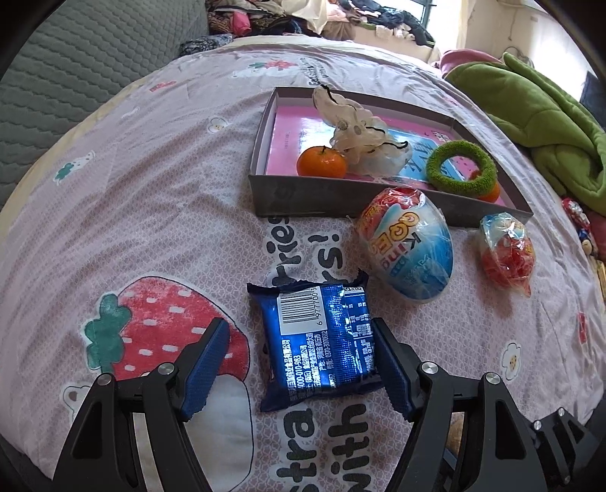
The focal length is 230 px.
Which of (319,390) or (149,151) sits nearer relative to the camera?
(319,390)

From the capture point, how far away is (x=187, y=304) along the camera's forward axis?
4.91 inches

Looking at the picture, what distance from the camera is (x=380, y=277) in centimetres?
12.6

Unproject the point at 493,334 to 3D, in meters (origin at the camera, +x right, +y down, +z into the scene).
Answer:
(0.141, 0.055, 0.120)

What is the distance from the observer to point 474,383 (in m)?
0.062

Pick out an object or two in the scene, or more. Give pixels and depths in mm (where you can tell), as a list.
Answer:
- bedsheet (152, 212): 166 mm
- blue snack packet (320, 346): 98 mm
- wrapped egg (407, 250): 104 mm
- green ring (460, 168)
- tangerine (321, 162): 163 mm
- red sweet bag (508, 256)

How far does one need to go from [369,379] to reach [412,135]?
0.310 metres

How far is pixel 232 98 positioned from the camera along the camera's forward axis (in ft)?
0.949

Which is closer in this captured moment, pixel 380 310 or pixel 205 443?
pixel 205 443

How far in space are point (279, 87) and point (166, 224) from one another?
253 mm

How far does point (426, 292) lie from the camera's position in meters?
0.107

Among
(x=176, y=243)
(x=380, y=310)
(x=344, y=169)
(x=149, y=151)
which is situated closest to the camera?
(x=380, y=310)

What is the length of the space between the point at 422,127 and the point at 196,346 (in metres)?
0.394

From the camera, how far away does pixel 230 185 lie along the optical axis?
0.184 meters

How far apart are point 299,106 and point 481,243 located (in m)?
0.287

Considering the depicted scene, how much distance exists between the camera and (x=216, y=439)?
0.292 ft

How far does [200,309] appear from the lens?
12.4cm

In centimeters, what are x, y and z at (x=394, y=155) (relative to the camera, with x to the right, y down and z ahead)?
(8.6, -9.3, 18.3)
